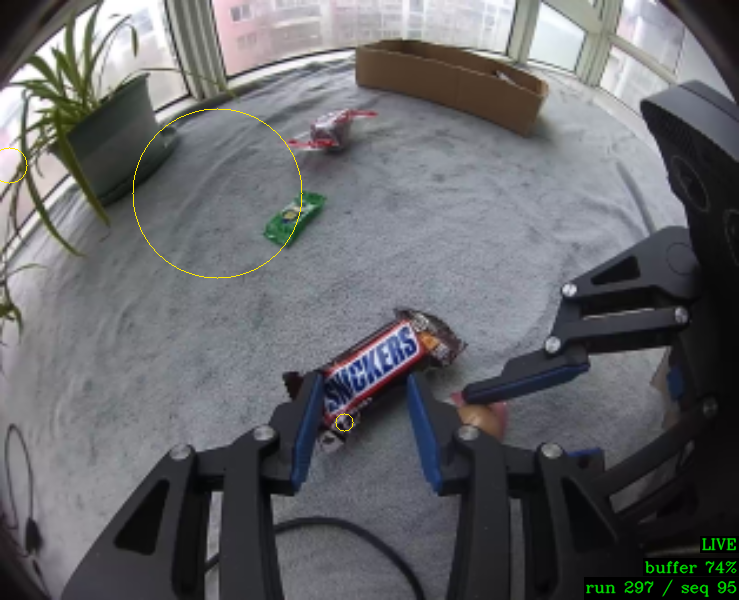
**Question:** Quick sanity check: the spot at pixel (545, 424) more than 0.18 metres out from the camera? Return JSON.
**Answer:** {"answer": false}

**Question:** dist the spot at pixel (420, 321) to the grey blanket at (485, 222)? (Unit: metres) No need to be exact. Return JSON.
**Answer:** {"answer_m": 0.11}

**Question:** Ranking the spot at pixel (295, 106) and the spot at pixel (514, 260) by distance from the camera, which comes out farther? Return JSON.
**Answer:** {"answer": "spot at pixel (295, 106)"}

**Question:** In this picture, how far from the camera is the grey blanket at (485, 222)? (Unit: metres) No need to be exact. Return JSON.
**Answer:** {"answer_m": 0.18}

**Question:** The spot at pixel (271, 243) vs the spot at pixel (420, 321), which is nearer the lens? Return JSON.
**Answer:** {"answer": "spot at pixel (420, 321)"}

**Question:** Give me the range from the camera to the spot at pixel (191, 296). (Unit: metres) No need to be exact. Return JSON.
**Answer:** {"answer_m": 0.16}

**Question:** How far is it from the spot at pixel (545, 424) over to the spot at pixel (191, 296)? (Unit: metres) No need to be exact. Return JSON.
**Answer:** {"answer_m": 0.22}

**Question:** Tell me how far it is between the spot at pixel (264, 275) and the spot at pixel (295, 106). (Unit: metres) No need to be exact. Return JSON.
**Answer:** {"answer_m": 0.25}

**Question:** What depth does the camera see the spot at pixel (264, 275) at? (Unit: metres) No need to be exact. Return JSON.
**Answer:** {"answer_m": 0.16}

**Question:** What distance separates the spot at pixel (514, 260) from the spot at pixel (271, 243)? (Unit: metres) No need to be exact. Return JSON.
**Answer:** {"answer_m": 0.16}

